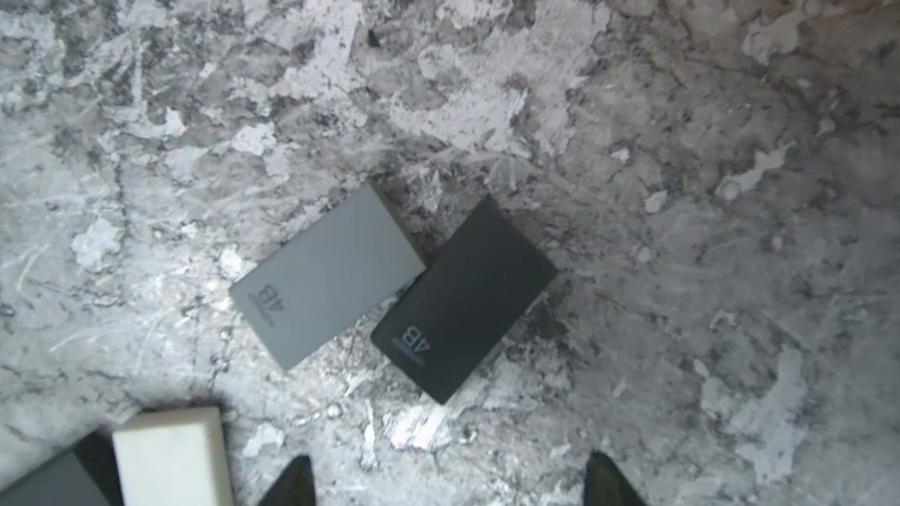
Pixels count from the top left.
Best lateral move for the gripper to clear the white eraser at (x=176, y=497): right.
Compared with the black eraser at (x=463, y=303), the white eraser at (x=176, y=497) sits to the left in the photo.
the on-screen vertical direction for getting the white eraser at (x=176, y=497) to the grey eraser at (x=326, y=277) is up
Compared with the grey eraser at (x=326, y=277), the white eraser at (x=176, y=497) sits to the left in the photo.
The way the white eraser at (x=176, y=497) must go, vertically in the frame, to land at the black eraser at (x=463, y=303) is up.
